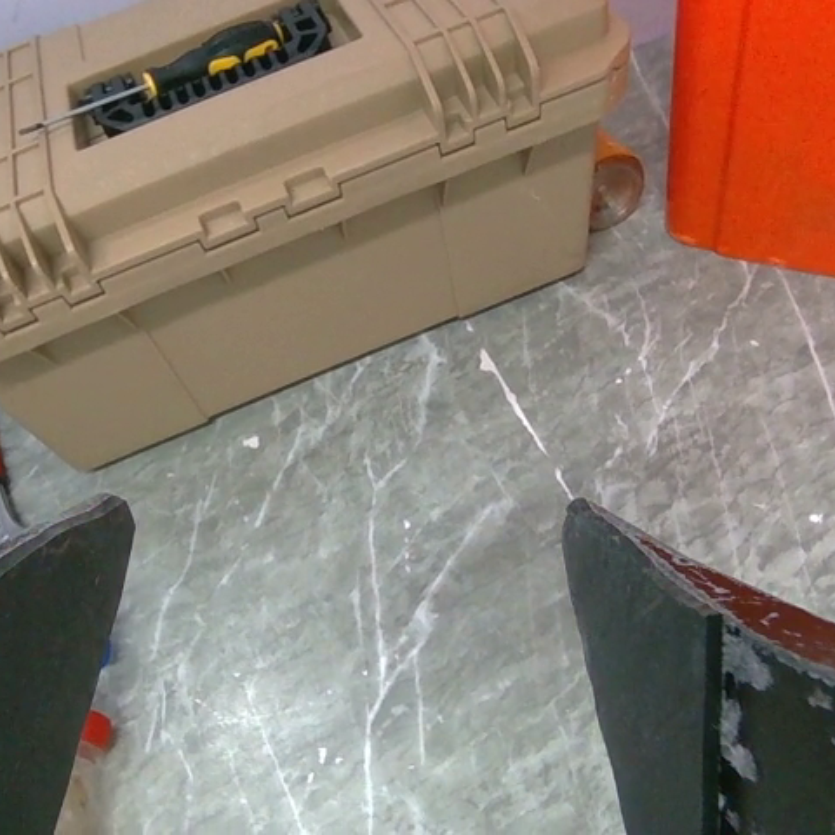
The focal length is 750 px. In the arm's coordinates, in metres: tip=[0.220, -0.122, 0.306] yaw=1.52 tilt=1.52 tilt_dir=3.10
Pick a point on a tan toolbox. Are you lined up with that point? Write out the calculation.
Tan toolbox: at (134, 277)
Where the gripper would land if lowered straight down: (471, 791)
Offset right in the picture ≈ -0.152 m
Offset up in the picture ≈ 0.227 m
Picture right, in the arm's axes = (cos(yaw), sin(yaw)) = (cos(1.52), sin(1.52)) = (0.051, 0.999)
Picture up, in the arm's axes = (-sin(yaw), cos(yaw)) = (-0.999, 0.051)
Move = offset right × picture right + offset up × picture up = -0.152 × (0.051, 0.999) + 0.227 × (-0.999, 0.051) = (-0.235, -0.140) m
New position = tip + move = (0.220, -0.122) + (-0.235, -0.140) = (-0.015, -0.262) m
Distance to move = √((-0.235)² + (-0.140)²) = 0.274 m
Lined up (within 0.02 m)? 0.274 ≥ 0.02, so no
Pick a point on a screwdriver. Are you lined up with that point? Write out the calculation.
Screwdriver: at (251, 39)
Where the gripper would land if lowered straight down: (471, 791)
Offset right in the picture ≈ -0.084 m
Offset up in the picture ≈ 0.359 m
Picture right, in the arm's axes = (cos(yaw), sin(yaw)) = (cos(1.52), sin(1.52)) = (0.051, 0.999)
Picture up, in the arm's axes = (-sin(yaw), cos(yaw)) = (-0.999, 0.051)
Move = offset right × picture right + offset up × picture up = -0.084 × (0.051, 0.999) + 0.359 × (-0.999, 0.051) = (-0.363, -0.066) m
New position = tip + move = (0.220, -0.122) + (-0.363, -0.066) = (-0.143, -0.188) m
Distance to move = √((-0.363)² + (-0.066)²) = 0.369 m
Lined up (within 0.02 m)? 0.369 ≥ 0.02, so no
